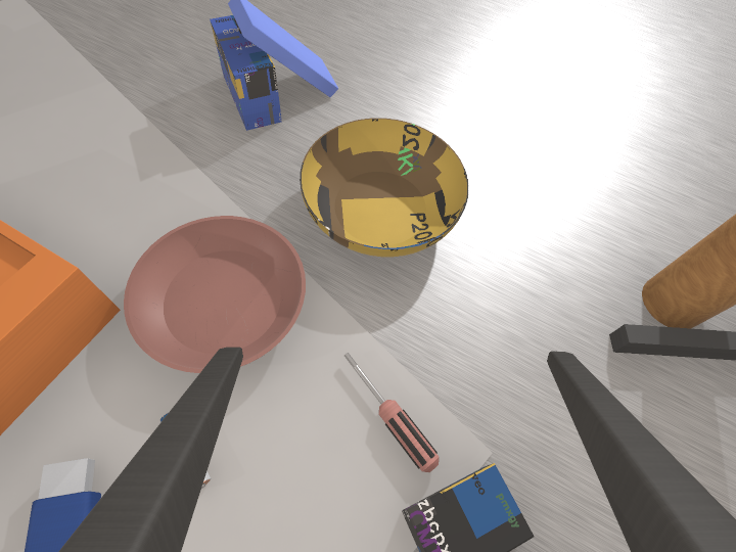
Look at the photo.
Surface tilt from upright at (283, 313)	48°
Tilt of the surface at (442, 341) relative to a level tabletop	0°
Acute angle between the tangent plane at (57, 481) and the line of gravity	90°
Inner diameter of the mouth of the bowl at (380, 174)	11.8cm
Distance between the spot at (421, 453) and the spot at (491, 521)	4.7cm
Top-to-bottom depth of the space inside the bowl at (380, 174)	3.3cm
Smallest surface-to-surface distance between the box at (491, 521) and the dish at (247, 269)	11.4cm
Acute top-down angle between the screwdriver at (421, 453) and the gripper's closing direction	52°
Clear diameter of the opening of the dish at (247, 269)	10.5cm
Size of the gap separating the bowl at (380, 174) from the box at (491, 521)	13.5cm
